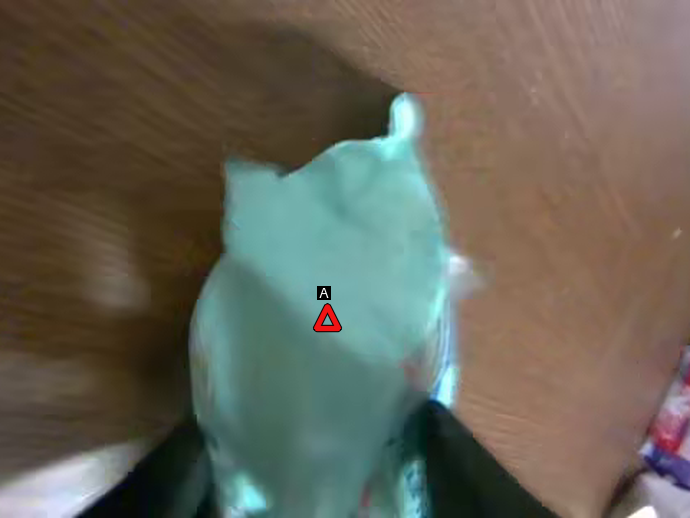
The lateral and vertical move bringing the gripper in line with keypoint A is 0.004 m to the right and 0.028 m up.
